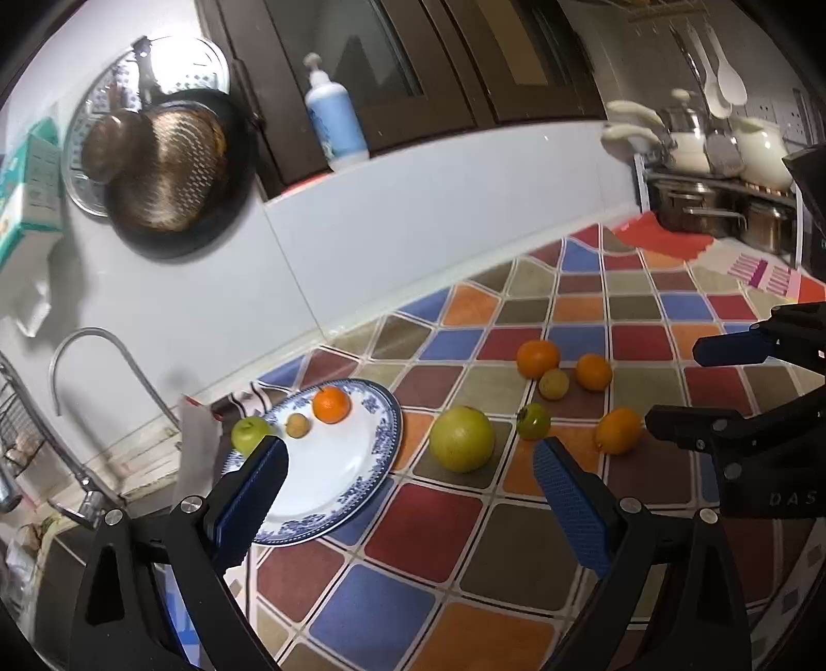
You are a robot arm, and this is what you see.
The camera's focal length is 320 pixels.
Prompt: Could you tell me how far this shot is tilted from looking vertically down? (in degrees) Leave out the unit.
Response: 63

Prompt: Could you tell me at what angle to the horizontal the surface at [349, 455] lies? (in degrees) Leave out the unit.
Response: 6

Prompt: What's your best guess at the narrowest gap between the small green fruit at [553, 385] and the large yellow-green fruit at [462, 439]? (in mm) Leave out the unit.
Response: 64

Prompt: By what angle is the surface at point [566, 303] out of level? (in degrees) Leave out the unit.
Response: 0

